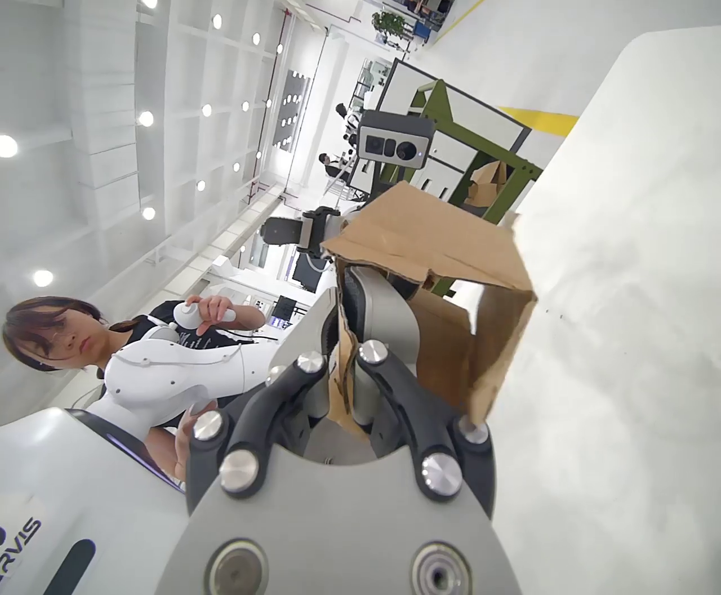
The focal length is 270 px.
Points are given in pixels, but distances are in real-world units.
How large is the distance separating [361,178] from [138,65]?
402.6 cm

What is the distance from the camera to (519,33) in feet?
5.053

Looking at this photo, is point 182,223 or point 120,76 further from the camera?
point 182,223

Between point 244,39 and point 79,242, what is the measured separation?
159.52 inches

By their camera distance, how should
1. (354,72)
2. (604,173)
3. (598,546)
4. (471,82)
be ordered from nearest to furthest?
1. (598,546)
2. (604,173)
3. (471,82)
4. (354,72)

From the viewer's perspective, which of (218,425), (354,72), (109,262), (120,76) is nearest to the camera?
(218,425)

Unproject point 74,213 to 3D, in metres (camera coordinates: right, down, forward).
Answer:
(-3.473, -0.859, 3.017)

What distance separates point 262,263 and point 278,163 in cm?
217.9

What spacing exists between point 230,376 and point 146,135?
4618 mm

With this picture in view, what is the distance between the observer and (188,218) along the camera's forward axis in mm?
4595

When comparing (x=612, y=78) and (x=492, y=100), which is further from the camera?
(x=492, y=100)

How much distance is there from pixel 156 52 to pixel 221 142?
163.6 cm

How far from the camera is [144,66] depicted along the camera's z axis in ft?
10.293

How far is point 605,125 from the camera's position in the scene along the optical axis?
316mm

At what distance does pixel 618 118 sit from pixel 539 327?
0.278m

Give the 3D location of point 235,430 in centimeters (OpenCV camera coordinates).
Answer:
(-3.0, 3.6, 6.4)

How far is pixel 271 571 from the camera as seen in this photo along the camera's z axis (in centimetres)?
4.2

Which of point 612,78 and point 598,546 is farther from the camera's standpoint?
point 612,78

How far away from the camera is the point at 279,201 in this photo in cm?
577.5

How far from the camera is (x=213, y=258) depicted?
5073mm

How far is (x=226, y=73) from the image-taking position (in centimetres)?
418.5

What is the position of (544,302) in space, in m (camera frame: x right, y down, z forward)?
(0.248, 0.025, 0.345)

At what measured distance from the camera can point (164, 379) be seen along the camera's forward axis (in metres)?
0.400
